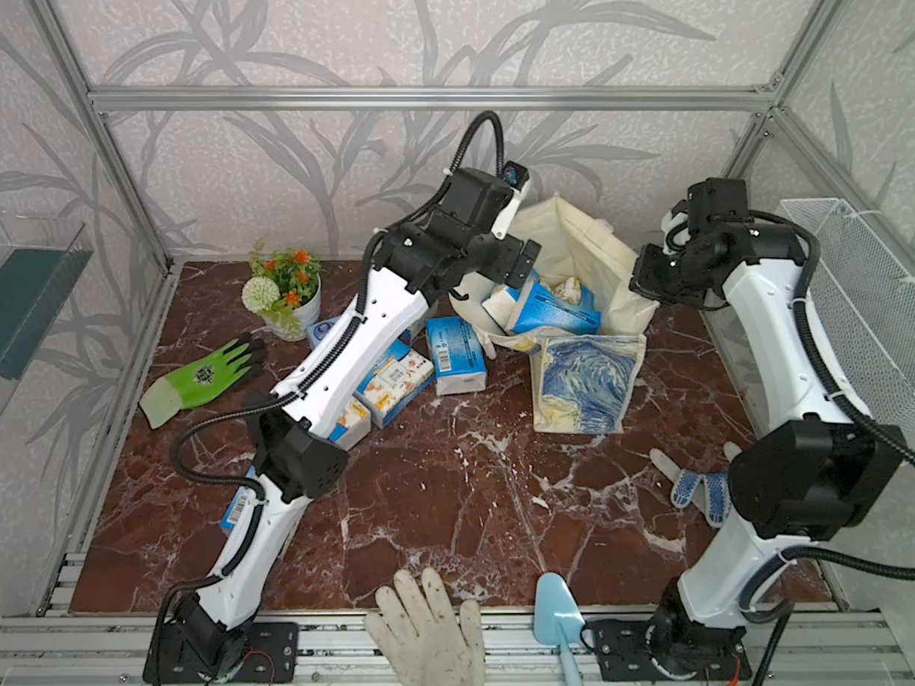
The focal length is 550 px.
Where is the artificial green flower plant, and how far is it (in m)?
(278, 284), 0.989 m
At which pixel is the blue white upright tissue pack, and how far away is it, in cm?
(456, 353), 97.8 cm
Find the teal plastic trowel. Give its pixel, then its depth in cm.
(558, 622), 77.4 cm
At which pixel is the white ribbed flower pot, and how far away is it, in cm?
(292, 325), 96.7 cm
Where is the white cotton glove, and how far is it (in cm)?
(443, 668), 72.2 cm
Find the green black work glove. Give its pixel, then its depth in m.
(241, 364), 1.032 m
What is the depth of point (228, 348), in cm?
105.6
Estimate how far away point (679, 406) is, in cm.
99.9
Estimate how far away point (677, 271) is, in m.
0.716
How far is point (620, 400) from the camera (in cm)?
89.1
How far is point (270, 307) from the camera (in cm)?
97.2
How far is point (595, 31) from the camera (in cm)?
90.1
